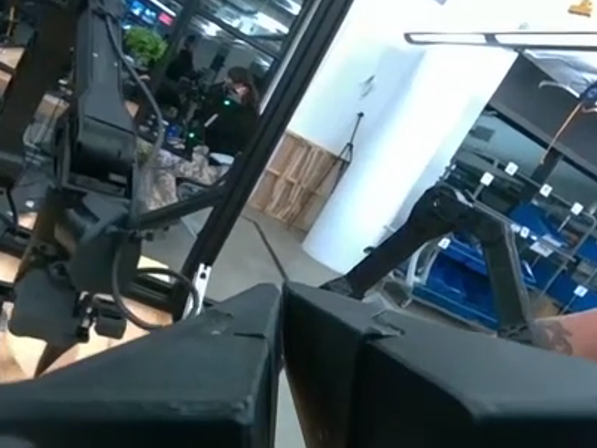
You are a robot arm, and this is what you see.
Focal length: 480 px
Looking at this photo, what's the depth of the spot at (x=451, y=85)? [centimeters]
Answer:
Its depth is about 472.5 centimeters.
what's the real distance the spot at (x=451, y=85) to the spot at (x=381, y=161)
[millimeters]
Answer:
About 936 millimeters, straight-line.
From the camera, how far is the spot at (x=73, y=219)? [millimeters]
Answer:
Estimated at 384 millimeters.
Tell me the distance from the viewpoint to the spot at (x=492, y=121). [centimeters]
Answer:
It's 517.8 centimeters away.
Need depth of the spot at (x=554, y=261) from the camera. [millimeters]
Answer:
Approximately 5479 millimeters.
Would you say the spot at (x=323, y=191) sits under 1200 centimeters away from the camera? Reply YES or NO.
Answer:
YES.
